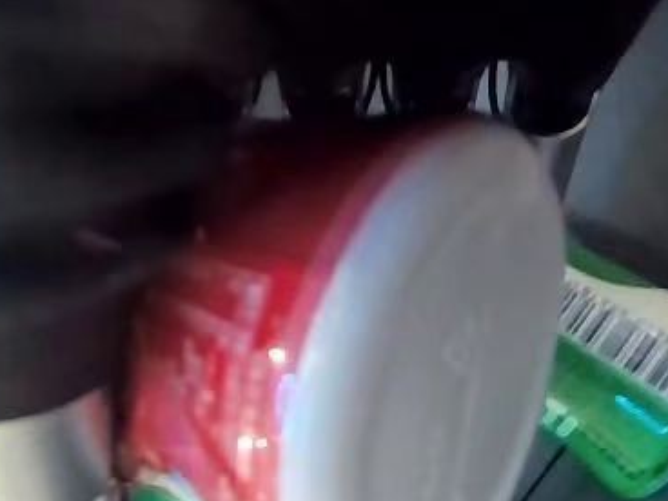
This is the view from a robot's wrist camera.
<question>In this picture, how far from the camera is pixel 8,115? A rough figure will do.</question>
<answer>5 cm.</answer>
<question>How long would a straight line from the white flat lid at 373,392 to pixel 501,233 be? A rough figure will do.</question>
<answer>3 cm.</answer>
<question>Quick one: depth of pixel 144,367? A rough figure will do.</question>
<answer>7 cm.</answer>
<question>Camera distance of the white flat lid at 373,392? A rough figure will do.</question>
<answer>6 cm.</answer>
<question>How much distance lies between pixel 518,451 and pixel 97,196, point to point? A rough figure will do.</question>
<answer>8 cm.</answer>
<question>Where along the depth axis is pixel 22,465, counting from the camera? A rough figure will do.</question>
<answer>7 cm.</answer>
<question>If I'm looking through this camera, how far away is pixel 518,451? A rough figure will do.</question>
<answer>9 cm.</answer>
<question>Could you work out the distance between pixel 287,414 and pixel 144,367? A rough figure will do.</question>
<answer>2 cm.</answer>
